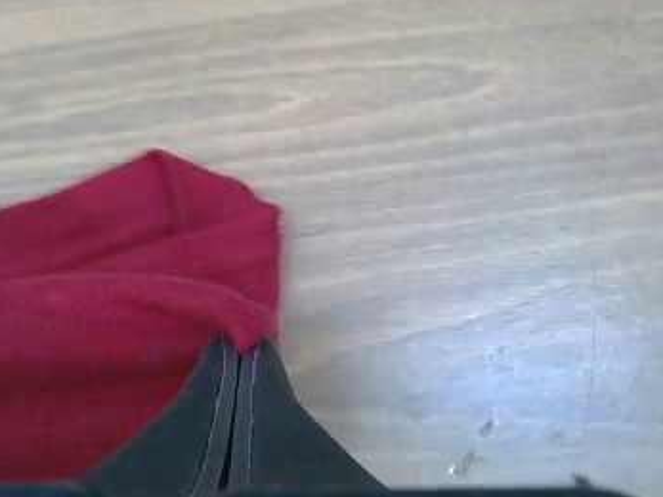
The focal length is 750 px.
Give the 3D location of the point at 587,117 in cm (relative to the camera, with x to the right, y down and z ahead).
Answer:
(8.2, -4.2, 24.9)

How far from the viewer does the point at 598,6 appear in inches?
10.13

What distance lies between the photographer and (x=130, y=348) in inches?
7.04

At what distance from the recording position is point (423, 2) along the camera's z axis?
0.846ft

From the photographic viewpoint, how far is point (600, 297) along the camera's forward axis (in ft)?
0.78

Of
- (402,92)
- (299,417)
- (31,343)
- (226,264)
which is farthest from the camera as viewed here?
(402,92)

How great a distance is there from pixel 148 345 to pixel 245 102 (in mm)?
104

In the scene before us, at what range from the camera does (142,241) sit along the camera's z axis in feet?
0.78

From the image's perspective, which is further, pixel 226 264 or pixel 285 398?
pixel 226 264

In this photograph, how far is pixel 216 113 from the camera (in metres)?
0.25

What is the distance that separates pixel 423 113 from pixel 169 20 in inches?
3.67

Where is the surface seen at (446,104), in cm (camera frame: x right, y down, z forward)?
(3.7, -4.7, 25.0)

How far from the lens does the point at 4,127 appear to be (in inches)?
9.81

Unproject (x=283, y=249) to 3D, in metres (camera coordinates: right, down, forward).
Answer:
(-0.016, 0.000, 0.240)

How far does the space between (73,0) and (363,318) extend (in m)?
0.15

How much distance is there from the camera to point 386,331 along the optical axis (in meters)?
0.23

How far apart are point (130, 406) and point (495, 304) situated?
0.378 ft

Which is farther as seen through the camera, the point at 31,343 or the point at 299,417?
the point at 31,343

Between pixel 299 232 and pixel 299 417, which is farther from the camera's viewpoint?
pixel 299 232

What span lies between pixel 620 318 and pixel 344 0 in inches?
5.39

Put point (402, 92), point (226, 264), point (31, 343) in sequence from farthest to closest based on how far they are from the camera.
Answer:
1. point (402, 92)
2. point (226, 264)
3. point (31, 343)

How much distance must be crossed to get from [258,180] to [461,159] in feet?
0.22

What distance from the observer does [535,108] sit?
0.25 meters
